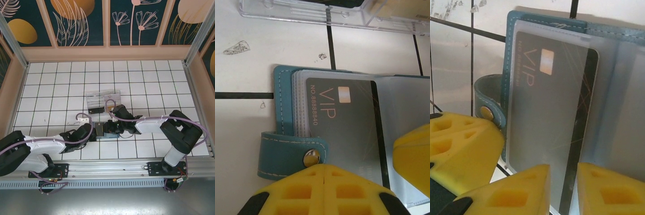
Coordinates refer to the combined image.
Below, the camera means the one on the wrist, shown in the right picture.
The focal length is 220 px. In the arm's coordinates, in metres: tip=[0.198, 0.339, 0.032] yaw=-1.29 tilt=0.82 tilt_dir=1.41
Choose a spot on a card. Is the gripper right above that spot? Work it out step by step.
Card: at (548, 113)
Going straight down, the gripper lands at: (577, 167)
Offset right in the image ≈ -0.016 m
Offset up in the image ≈ 0.022 m
Image right, in the arm's axes = (cos(yaw), sin(yaw)) = (cos(-1.29), sin(-1.29)) = (0.277, -0.961)
Image up, in the arm's axes = (-sin(yaw), cos(yaw)) = (0.961, 0.277)
Move = offset right * image right + offset up * image up = -0.016 * (0.277, -0.961) + 0.022 * (0.961, 0.277) = (0.017, 0.021) m
Target = tip + move = (0.198, 0.339) + (0.017, 0.021) = (0.215, 0.360) m
Length of the move = sqrt(0.017^2 + 0.021^2) = 0.027 m
Lined up (within 0.02 m)? 0.027 >= 0.02, so no
